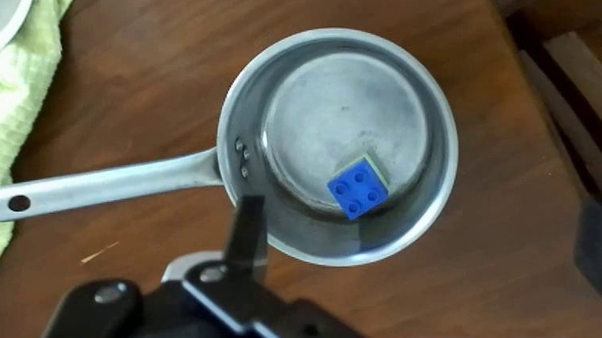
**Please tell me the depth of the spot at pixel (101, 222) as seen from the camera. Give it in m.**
0.499 m

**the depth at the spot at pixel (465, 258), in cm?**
44.7 cm

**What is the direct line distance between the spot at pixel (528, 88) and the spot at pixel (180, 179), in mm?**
252 mm

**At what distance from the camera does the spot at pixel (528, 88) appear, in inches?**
16.1 in

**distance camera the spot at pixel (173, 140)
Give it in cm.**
46.9 cm

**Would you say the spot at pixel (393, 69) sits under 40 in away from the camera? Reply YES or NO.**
YES

